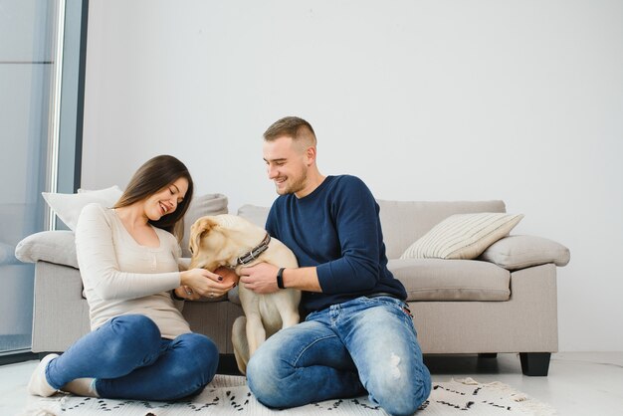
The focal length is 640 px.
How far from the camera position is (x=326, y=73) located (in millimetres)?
3807

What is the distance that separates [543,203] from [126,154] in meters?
2.45

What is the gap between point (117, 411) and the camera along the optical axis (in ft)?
6.10

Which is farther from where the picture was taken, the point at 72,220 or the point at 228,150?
the point at 228,150

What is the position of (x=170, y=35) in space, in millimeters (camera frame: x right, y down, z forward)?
(-832, -1020, 3795)

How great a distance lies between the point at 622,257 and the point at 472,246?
1360 mm

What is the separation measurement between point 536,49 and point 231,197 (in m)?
2.01

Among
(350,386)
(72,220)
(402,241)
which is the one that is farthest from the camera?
(402,241)

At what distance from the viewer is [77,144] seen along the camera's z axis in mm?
3551

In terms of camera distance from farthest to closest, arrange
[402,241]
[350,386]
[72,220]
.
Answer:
[402,241] > [72,220] > [350,386]

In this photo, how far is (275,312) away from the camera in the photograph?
7.10 ft

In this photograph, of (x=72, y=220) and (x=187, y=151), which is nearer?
(x=72, y=220)

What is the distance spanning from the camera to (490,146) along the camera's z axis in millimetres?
3773

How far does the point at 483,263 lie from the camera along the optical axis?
2740mm

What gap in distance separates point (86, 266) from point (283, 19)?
2297 millimetres

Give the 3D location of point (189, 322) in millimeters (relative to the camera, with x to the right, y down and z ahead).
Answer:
(-502, 473, 2643)

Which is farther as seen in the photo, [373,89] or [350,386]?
[373,89]

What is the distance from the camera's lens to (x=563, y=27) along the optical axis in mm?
3803

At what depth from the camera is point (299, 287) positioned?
2023 millimetres

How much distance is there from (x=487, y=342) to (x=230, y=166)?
6.00 feet

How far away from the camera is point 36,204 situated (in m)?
3.21

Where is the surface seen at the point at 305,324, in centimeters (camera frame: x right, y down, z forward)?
(-2, 37, 202)

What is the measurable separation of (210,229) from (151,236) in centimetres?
27
